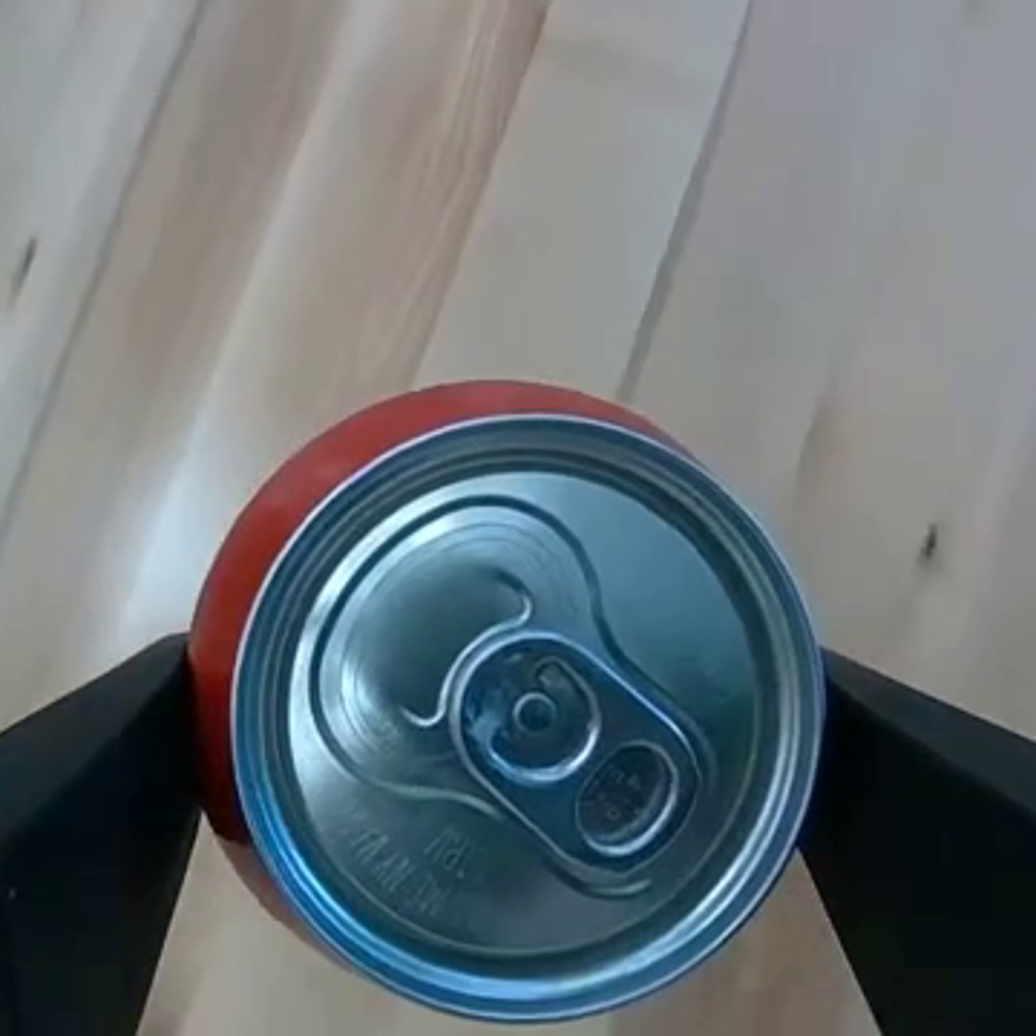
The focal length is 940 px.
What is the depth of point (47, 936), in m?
0.068
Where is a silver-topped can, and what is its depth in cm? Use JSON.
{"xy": [507, 686], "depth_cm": 8.4}
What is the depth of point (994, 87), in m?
0.208
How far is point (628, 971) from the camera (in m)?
0.081
